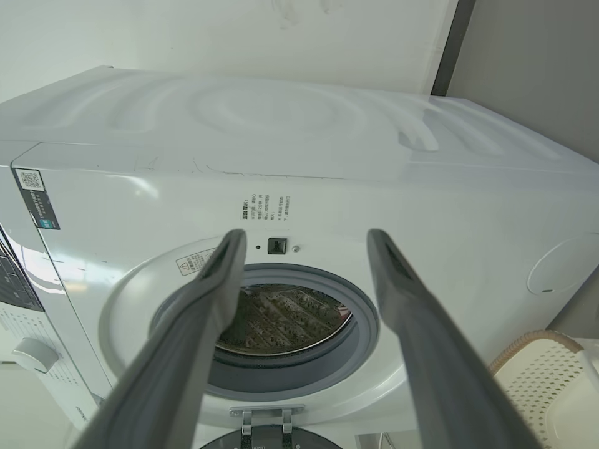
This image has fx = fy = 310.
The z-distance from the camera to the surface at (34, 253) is 0.326 m.
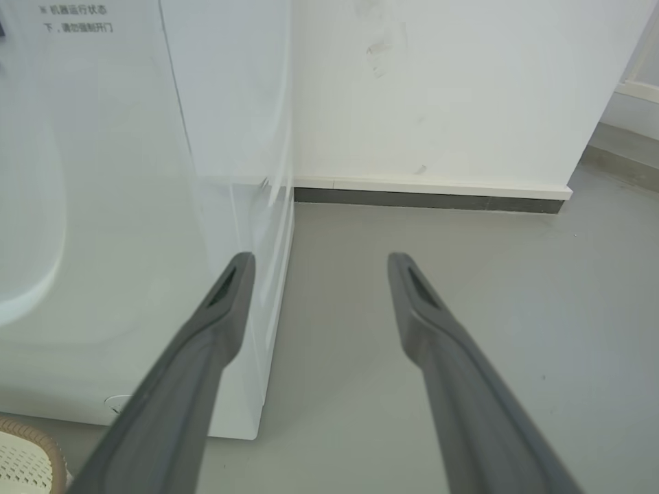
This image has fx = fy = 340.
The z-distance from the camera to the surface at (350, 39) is 0.679 m.
